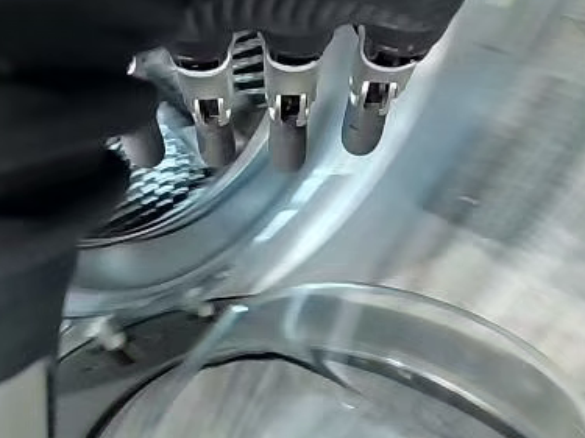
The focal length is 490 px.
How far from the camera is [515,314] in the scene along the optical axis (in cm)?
59.7

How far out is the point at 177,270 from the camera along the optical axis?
0.41 m

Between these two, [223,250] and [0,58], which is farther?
[223,250]

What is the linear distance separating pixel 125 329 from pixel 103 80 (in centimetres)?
34.5

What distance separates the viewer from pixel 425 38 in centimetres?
12.4

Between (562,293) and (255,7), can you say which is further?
(562,293)

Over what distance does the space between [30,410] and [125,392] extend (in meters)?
0.25

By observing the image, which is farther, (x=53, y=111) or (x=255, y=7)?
(x=255, y=7)

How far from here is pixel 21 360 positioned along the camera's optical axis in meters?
0.07

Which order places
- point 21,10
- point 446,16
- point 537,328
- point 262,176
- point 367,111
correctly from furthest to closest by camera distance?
point 537,328
point 262,176
point 367,111
point 446,16
point 21,10

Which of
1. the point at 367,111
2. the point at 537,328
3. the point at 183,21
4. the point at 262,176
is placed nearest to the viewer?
the point at 183,21

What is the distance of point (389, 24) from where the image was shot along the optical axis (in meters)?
0.11

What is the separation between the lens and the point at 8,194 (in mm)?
59

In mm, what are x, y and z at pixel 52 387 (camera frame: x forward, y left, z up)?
(81, 42, -29)

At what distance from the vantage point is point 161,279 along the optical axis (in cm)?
40.6

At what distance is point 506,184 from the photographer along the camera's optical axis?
586 mm

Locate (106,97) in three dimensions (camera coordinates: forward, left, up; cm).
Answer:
(6.6, 2.5, 1.7)

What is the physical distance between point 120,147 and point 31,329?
0.302 ft

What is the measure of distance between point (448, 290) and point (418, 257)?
5.3 cm

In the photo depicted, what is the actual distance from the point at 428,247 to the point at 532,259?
0.11m

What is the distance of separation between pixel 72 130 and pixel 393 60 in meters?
0.10

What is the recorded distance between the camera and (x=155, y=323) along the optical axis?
38.6 cm

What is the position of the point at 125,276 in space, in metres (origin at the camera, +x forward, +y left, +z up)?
(0.385, 0.134, -0.047)
